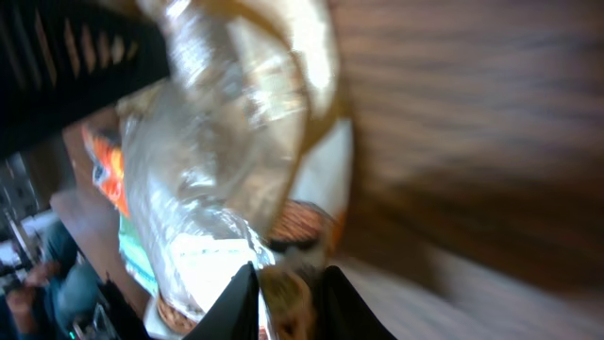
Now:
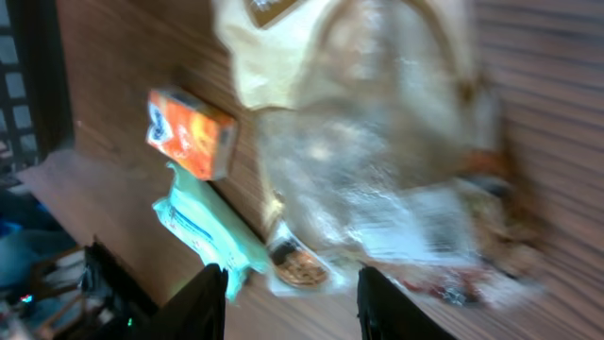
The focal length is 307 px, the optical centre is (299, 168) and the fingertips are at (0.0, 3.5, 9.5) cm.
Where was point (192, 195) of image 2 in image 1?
[134, 241]
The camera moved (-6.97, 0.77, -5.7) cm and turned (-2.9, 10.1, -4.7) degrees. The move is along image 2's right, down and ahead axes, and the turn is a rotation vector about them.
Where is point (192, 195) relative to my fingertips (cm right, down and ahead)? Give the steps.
Same point in image 1: (134, 241)
Lens distortion: small
Corrected for the turn = (134, 241) rotated by (2.9, -10.1, 4.7) degrees = (53, 215)
Parallax in x = 53 - 192 = -139 px
Pixels from centre = 53 - 299 = -246 px
Depth = (focal length × move right - pixels from centre × move ahead) / parallax = (307 × (-6.97) - (-246) × (-5.7)) / (-139) = (-2139.79 - 1402.2) / (-139) = -3541.99 / (-139) = 25.5 cm
Right of the camera = (x - centre x) × depth / focal length = (192 - 299) × 25.5 / 307 = -8.9 cm
Down from the camera = (y - centre y) × depth / focal length = (195 - 168) × 25.5 / 307 = 2.2 cm
From the fingertips = (right, down, depth) - fingertips = (-8.9, 2.2, 25.5) - (0.0, 3.5, 9.5) = (-8.9, -1.3, 16.0) cm
Between the fingers? no
